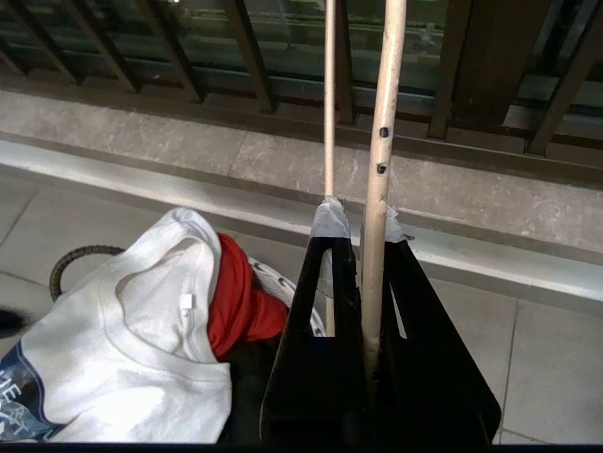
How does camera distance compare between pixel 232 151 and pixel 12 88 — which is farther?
pixel 12 88

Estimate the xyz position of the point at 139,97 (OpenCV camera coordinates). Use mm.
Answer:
(-276, -220, 711)

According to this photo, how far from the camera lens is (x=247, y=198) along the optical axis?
80.5 centimetres

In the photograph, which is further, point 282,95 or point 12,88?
point 12,88

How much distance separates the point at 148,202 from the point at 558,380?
0.911m

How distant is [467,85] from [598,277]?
38.7cm

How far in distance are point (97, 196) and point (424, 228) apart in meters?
0.817

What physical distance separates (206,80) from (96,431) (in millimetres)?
506

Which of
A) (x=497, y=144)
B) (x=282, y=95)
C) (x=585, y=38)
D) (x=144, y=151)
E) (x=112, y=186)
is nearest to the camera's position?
(x=585, y=38)

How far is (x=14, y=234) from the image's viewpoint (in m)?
1.074

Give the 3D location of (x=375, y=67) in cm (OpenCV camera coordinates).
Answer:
(9.8, -21.0, 53.5)

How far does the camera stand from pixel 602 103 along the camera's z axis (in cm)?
46.9

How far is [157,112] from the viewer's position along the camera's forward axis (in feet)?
2.435

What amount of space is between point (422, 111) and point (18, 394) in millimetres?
587

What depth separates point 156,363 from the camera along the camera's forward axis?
1.322 ft

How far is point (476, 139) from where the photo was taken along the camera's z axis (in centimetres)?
54.4

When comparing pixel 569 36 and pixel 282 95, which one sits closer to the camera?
pixel 569 36

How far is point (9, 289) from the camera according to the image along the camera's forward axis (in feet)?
3.311

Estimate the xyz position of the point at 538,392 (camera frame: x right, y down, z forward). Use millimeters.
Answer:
(411, 288, 684)

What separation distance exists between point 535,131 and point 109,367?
54.7cm

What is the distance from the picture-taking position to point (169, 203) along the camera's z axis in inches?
36.37

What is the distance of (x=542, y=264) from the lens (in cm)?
63.9

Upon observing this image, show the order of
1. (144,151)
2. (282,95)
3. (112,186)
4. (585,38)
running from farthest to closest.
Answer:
(112,186), (144,151), (282,95), (585,38)
